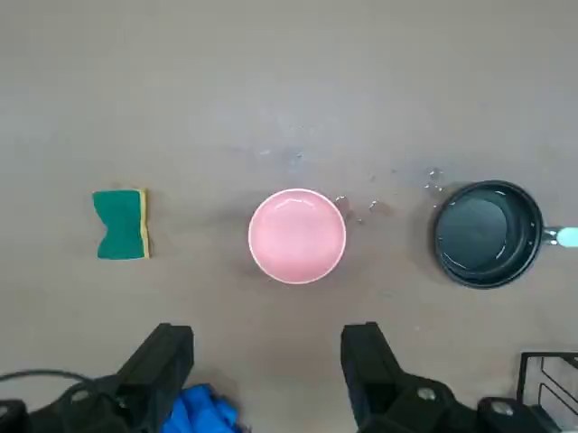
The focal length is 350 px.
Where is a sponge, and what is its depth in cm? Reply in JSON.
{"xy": [120, 225], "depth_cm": 51.5}
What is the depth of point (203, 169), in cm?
52.4
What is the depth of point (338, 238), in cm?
50.4
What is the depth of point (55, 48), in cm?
49.5
